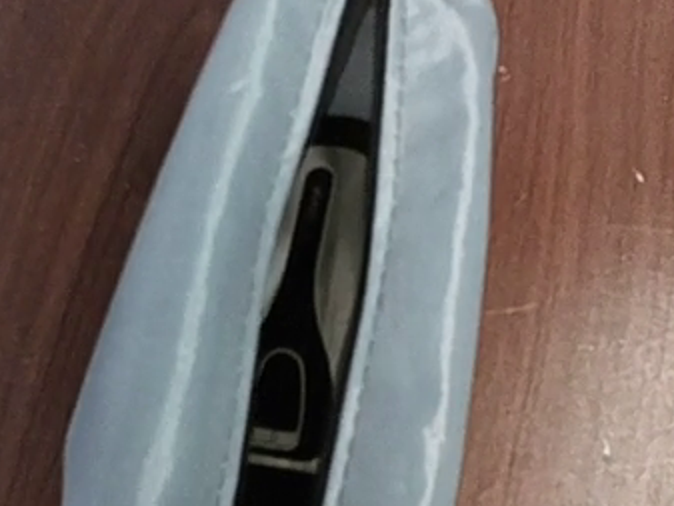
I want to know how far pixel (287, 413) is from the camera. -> 11.3 cm.
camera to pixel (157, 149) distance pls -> 22.1 cm.
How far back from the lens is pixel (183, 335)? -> 10.2 cm.
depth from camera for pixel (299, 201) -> 11.7 cm.
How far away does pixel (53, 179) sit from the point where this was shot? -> 22.2 cm.
